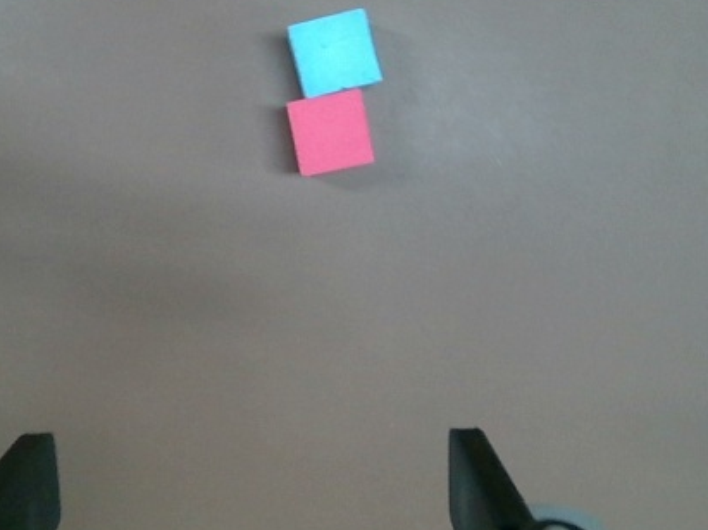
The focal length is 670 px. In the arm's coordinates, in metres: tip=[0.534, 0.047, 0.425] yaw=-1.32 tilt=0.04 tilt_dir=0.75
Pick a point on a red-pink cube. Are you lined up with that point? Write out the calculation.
Red-pink cube: at (331, 129)
Going straight down, the gripper lands at: (291, 224)
Error right in the image ≈ 0.034 m
Error up in the image ≈ 0.083 m
Image right, in the arm's axes = (cos(yaw), sin(yaw)) = (cos(-1.32), sin(-1.32)) = (0.248, -0.969)
Image up, in the arm's axes = (-sin(yaw), cos(yaw)) = (0.969, 0.248)
Move = error right × image right + error up × image up = 0.034 × (0.248, -0.969) + 0.083 × (0.969, 0.248) = (0.089, -0.012) m
New position = tip + move = (0.534, 0.047) + (0.089, -0.012) = (0.623, 0.035) m
Length of the move = √(0.089² + (-0.012)²) = 0.090 m
Lined up (within 0.02 m)? 0.090 ≥ 0.02, so no
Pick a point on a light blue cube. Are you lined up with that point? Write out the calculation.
Light blue cube: at (335, 47)
Going straight down, the gripper lands at: (291, 224)
Error right in the image ≈ 0.037 m
Error up in the image ≈ 0.147 m
Image right, in the arm's axes = (cos(yaw), sin(yaw)) = (cos(-1.32), sin(-1.32)) = (0.248, -0.969)
Image up, in the arm's axes = (-sin(yaw), cos(yaw)) = (0.969, 0.248)
Move = error right × image right + error up × image up = 0.037 × (0.248, -0.969) + 0.147 × (0.969, 0.248) = (0.152, 0.001) m
New position = tip + move = (0.534, 0.047) + (0.152, 0.001) = (0.686, 0.048) m
Length of the move = √(0.152² + 0.001²) = 0.152 m
Lined up (within 0.02 m)? 0.152 ≥ 0.02, so no
